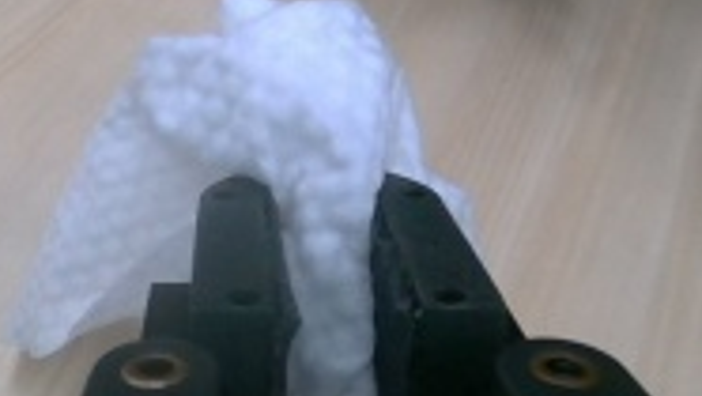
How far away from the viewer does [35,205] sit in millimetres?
160

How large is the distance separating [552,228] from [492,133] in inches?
1.07

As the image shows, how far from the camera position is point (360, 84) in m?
0.10

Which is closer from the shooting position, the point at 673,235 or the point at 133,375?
the point at 133,375

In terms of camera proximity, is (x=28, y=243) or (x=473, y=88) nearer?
(x=28, y=243)

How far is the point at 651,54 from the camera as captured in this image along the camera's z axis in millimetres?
237

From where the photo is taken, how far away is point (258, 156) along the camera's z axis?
10.4cm

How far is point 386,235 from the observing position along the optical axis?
0.296 feet

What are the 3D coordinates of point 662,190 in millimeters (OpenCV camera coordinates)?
(74, -2, 211)

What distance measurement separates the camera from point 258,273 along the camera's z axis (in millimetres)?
81

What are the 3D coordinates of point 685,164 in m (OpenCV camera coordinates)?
(0.082, -0.009, 0.218)

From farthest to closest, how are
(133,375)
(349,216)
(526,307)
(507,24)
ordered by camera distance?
(507,24) > (526,307) > (349,216) > (133,375)

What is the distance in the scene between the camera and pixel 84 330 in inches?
5.32

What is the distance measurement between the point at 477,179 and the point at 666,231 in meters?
0.05

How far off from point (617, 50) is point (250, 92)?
156mm

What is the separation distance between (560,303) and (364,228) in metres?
0.10

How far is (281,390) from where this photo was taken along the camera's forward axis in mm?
82

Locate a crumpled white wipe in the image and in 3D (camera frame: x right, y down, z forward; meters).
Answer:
(292, 137), at (-0.007, -0.007, 0.101)
